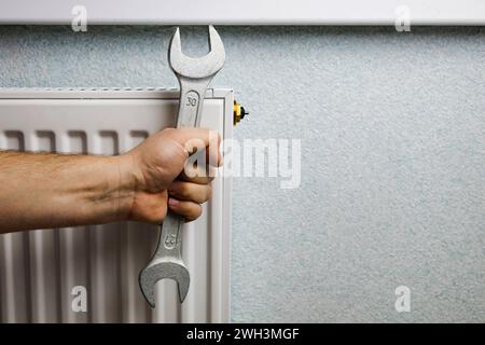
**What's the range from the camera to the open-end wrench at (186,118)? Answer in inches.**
32.5

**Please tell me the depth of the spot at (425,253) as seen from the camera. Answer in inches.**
39.6

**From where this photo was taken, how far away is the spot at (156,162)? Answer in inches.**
31.3

